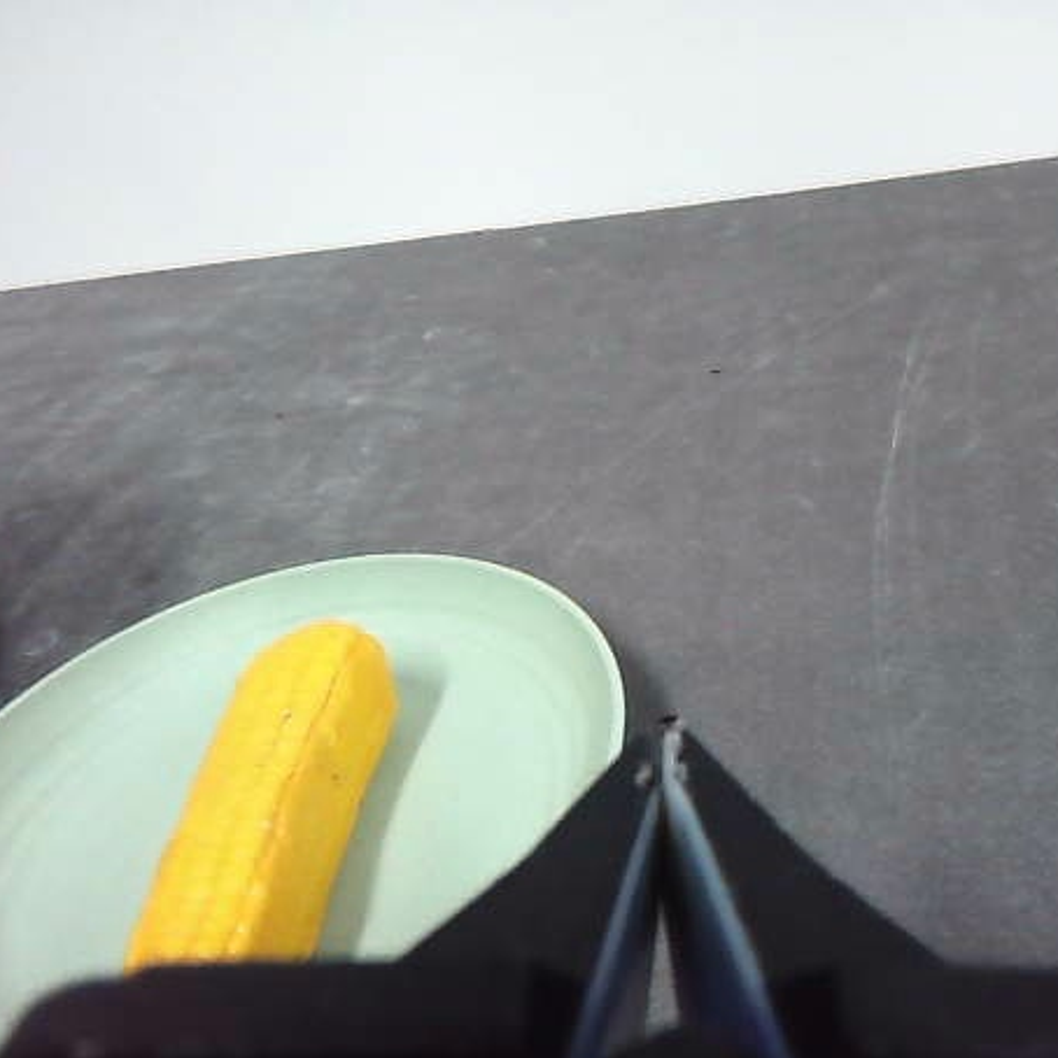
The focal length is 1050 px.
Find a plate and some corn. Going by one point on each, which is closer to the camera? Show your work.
Plate: at (532, 674), depth ≈ 32.6 cm
Corn: at (276, 791), depth ≈ 25.6 cm
Depths: 25.6 < 32.6
Closer to the camera: corn
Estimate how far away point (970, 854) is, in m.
0.259
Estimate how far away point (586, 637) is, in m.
0.313
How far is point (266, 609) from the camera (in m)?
0.361
